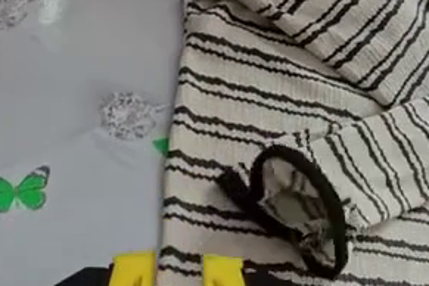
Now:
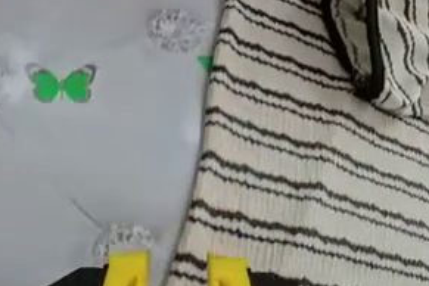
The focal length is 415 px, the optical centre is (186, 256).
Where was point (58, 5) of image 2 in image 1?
[8, 104]
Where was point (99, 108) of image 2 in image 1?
[54, 214]
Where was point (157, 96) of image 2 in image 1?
[112, 192]
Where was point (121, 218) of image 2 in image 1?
out of view
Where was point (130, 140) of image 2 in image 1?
[88, 243]
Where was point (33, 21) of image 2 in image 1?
out of view
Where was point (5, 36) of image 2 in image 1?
out of view
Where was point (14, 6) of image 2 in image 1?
out of view
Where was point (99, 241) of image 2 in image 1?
out of view
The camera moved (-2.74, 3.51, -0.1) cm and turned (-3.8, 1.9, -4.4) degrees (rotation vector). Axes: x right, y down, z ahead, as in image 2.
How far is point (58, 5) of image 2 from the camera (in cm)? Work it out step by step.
Match in image 1: (8, 104)
Lens distortion: too large to triangulate
Depth by eye ≈ 20.6 cm
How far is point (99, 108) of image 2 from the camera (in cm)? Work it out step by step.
Match in image 1: (54, 214)
Lens distortion: too large to triangulate
Depth by eye ≈ 20.7 cm
